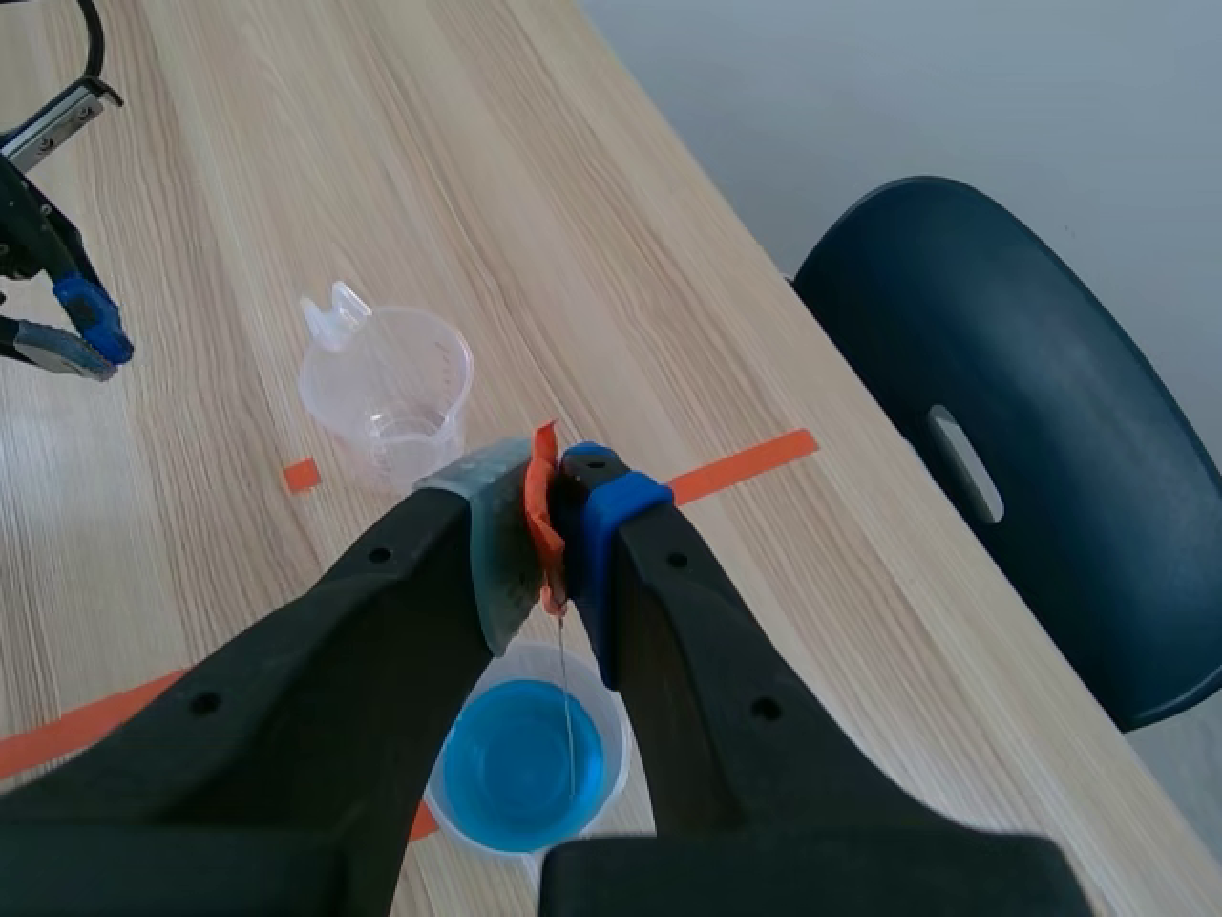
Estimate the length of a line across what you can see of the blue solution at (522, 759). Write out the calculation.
Real size ≈ 8.0 cm
Endpoints: (522, 681), (522, 851)
Size in the image = 851 − 681 = 170 px
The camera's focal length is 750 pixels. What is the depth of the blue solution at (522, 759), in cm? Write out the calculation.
Distance from the camera = focal length × real size / size in the image = 750 × 8.0 / 170 = 35.3 cm
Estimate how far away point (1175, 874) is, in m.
0.417
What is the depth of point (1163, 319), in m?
0.845
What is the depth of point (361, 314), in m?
0.431
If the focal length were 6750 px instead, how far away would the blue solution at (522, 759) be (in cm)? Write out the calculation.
Distance from the camera = focal length × real size / size in the image = 6750 × 8.0 / 170 = 317.6 cm
